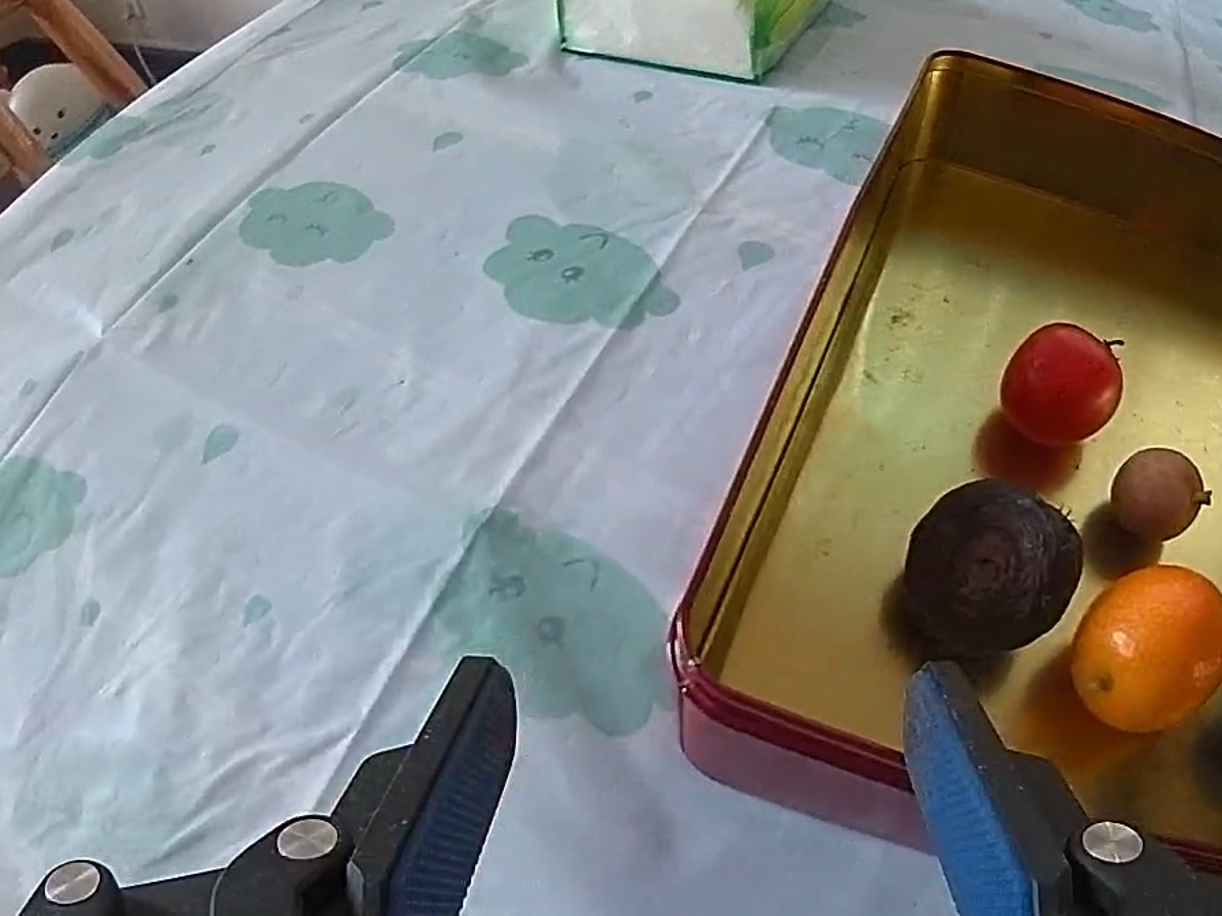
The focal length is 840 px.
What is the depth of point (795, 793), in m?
0.154
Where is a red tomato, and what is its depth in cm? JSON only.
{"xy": [1061, 385], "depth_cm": 20.2}
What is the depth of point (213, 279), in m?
0.256
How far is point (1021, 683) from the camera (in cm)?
18.0
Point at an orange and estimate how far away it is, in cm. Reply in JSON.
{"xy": [1153, 643], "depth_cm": 15.3}
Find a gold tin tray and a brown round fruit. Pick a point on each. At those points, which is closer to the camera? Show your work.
Gold tin tray: at (1024, 199), depth ≈ 28.2 cm
Brown round fruit: at (993, 557), depth ≈ 17.1 cm
Depths: 17.1 < 28.2
Closer: brown round fruit
